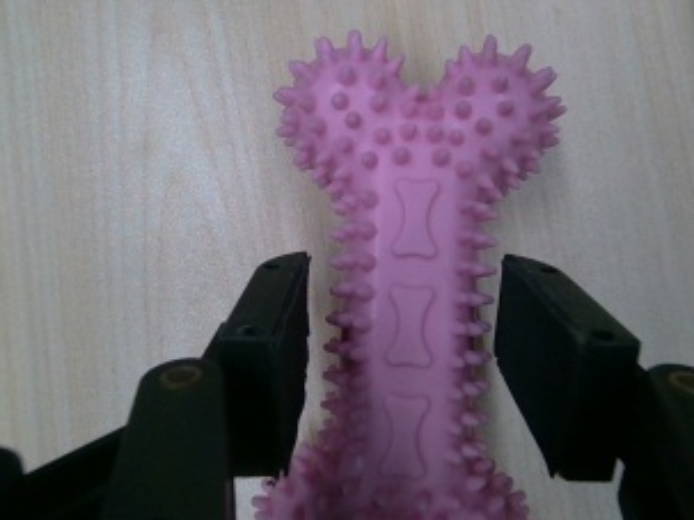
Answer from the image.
(1) How far is pixel column 51, row 67 from where the picture was taken?
a. 25.4 cm
b. 13.2 cm
Solution: b
(2) Please compute the straight-line distance between pixel column 51, row 67 and pixel column 81, row 443.
a. 9.9 cm
b. 5.2 cm
c. 1.5 cm
d. 2.8 cm
Solution: a
(3) At what distance from the camera does pixel column 184, row 85 appear?
a. 13.0 cm
b. 22.7 cm
c. 39.7 cm
Solution: a
(4) Report the depth value at pixel column 81, row 443.
a. 12.7 cm
b. 24.2 cm
Solution: a
(5) 5 cm — is pixel column 569, row 507 closer than that to the camera?
a. Yes
b. No
Solution: b
(6) Tell me how far into the scene pixel column 472, row 358 sits, measured from the camera.
a. 84.9 cm
b. 38.6 cm
c. 8.0 cm
d. 17.6 cm
Solution: c
(7) What's the range from the camera to pixel column 431, row 255?
a. 23.3 cm
b. 8.1 cm
c. 13.7 cm
d. 39.6 cm
Solution: b
